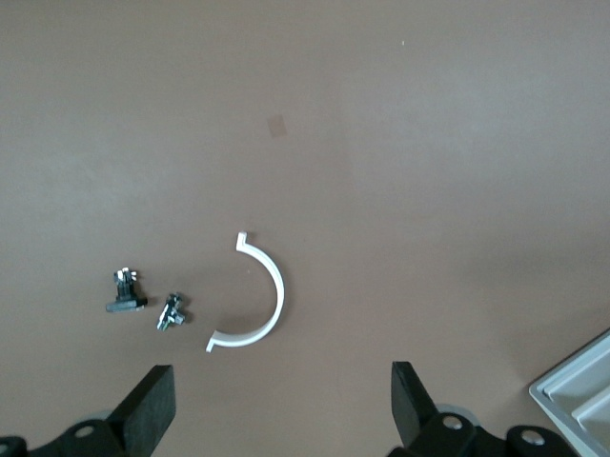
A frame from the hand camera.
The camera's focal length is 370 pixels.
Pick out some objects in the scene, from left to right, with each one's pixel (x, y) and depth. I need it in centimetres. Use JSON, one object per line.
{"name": "black metal connector", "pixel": [127, 299], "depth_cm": 56.8}
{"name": "black metal connector", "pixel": [170, 315], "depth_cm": 57.5}
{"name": "white curved plastic part", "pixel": [219, 338], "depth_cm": 57.8}
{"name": "gray plastic tray", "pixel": [575, 393], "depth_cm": 54.2}

